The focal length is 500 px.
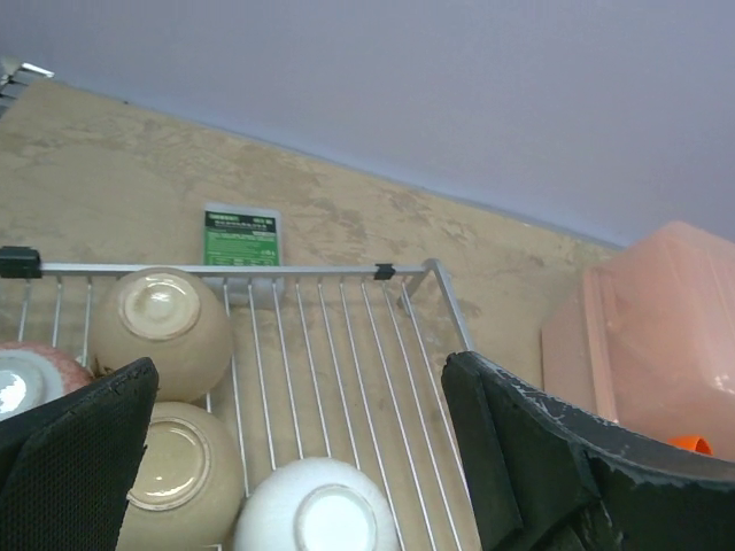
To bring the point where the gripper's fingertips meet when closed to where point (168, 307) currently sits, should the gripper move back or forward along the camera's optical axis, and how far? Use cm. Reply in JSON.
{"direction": "forward", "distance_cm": 21.1}

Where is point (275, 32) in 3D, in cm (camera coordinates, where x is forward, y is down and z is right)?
(57.4, -28.5, -10.9)

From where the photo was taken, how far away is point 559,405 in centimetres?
10.4

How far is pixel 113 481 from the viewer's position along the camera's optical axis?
0.110 m

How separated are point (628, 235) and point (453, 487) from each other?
54.5 centimetres

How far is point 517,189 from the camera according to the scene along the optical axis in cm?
74.3

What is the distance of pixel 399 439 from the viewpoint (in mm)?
478

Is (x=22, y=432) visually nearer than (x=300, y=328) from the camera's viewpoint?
Yes

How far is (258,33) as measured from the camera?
575 mm

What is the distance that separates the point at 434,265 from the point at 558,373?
0.612 ft

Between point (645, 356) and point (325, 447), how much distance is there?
29.0 centimetres

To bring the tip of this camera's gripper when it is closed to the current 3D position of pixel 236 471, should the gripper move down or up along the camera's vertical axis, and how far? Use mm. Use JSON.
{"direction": "down", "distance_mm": 108}

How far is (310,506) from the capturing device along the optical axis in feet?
1.027

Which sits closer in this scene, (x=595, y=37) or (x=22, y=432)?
(x=22, y=432)

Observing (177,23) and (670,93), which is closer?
(177,23)

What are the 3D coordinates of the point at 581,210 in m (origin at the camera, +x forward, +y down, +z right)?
(0.772, -0.099, 0.325)

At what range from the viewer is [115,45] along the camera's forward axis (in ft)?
1.922

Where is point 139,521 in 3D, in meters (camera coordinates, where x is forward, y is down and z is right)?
(0.282, 0.147, -0.136)

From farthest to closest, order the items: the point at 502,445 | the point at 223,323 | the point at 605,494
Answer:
1. the point at 223,323
2. the point at 502,445
3. the point at 605,494

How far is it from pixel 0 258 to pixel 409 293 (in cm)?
39.8

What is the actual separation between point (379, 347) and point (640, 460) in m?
0.465

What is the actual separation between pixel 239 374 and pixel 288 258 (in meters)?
0.154

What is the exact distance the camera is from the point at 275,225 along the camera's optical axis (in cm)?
52.4

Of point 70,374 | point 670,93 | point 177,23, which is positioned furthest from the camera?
point 670,93

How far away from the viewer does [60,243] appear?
47.1 centimetres

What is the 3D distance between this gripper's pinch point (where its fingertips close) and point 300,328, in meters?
0.370

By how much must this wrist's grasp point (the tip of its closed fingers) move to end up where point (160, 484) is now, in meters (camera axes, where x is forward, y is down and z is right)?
(0.143, 0.101, -0.109)
